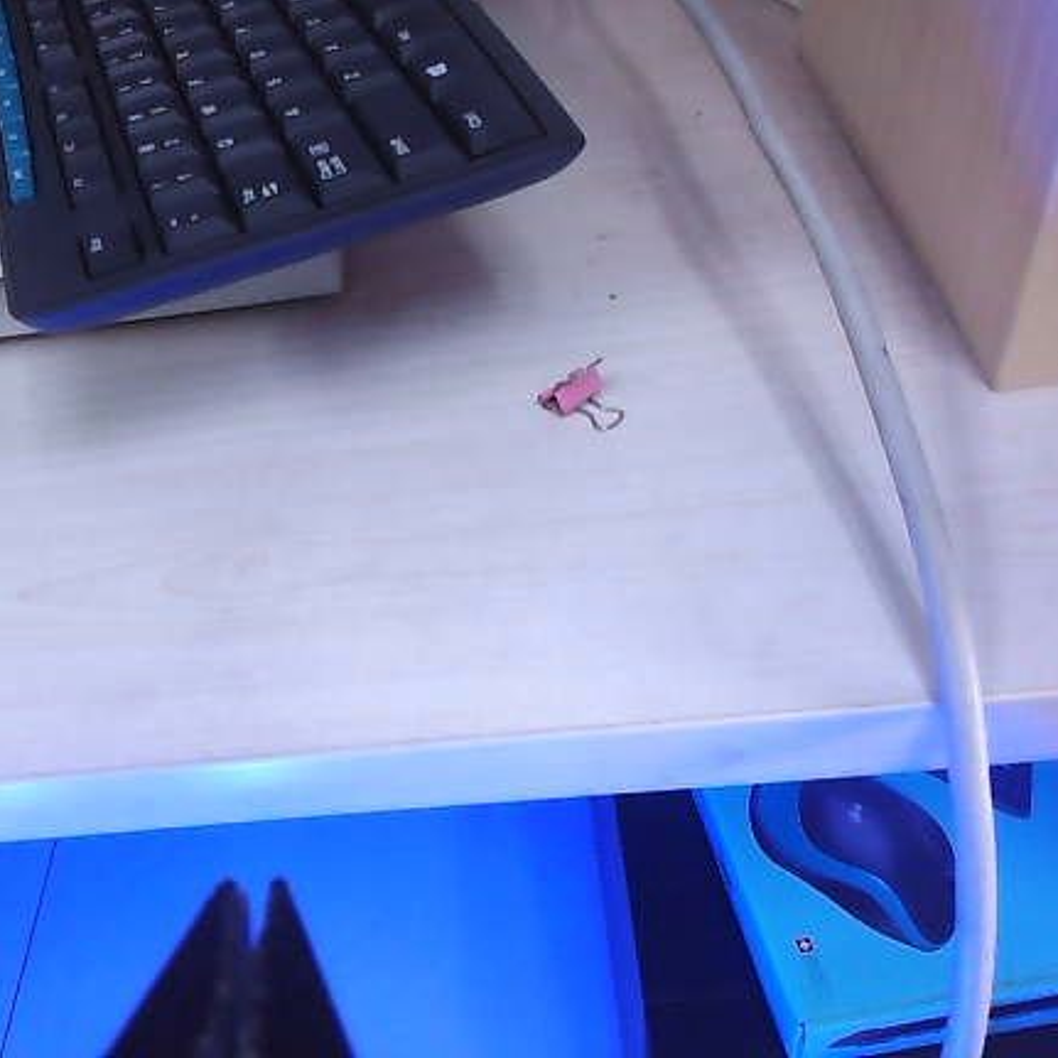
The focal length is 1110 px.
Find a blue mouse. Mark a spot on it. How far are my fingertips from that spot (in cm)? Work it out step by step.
Where the fingertips would meet: pixel (260, 900), depth ~ 9.6 cm
Blue mouse: pixel (855, 838), depth ~ 46.4 cm
Forward = object depth - fingertip depth = 46.4 - 9.6 = 36.8 cm
Right of the fingertips ~ 21.2 cm
Down from the fingertips ~ 11.7 cm
Total distance = sqrt(forward**2 + right**2 + down**2) = sqrt(36.8**2 + 21.2**2 + 11.7**2) = 44.1 cm
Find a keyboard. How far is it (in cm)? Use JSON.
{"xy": [234, 106], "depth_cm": 29.5}
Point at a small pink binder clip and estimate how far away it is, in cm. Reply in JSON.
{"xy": [578, 393], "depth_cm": 30.3}
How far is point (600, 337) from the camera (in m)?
0.323
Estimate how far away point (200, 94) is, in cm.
30.5
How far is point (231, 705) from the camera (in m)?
0.251
